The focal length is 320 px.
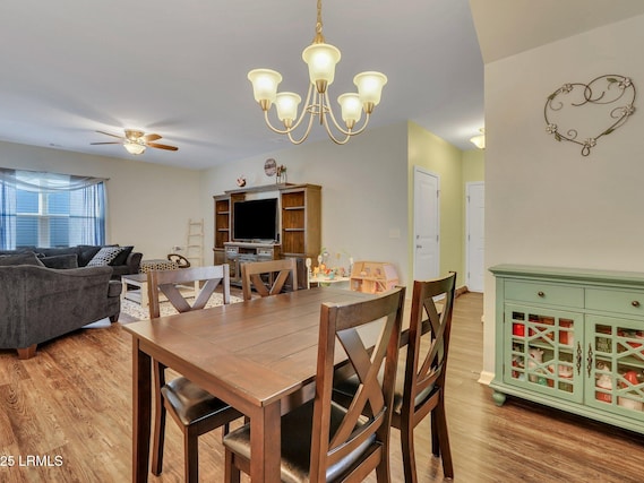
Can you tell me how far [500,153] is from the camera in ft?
7.34

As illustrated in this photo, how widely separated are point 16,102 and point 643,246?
595 cm

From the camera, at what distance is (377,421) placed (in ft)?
3.58

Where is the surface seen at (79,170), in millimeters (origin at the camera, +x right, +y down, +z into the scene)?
(-4551, -1346, 6299)

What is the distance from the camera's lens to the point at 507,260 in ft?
7.27

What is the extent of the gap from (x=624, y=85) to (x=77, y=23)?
3601 mm

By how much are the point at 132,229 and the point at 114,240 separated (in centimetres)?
40

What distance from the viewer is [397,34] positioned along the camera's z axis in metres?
2.41

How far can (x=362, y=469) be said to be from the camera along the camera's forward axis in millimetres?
1047

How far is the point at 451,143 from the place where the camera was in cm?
535

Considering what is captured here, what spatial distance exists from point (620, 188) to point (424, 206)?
2842 mm

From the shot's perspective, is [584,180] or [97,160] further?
[97,160]

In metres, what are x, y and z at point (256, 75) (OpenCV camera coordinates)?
(-0.37, -0.94, 1.84)

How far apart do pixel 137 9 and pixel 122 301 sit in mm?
4176

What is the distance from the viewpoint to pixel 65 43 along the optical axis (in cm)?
264

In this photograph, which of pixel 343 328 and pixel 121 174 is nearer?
pixel 343 328

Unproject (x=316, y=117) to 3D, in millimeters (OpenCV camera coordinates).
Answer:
(-64, -1664, 4323)

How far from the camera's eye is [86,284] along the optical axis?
138 inches

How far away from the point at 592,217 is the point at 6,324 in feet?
15.2

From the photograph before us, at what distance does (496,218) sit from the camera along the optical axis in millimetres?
2265

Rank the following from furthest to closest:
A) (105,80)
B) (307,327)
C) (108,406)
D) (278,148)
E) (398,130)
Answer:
(278,148) > (398,130) > (105,80) > (108,406) > (307,327)

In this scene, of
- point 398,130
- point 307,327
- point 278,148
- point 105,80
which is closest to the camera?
point 307,327

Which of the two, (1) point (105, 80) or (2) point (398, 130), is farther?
(2) point (398, 130)
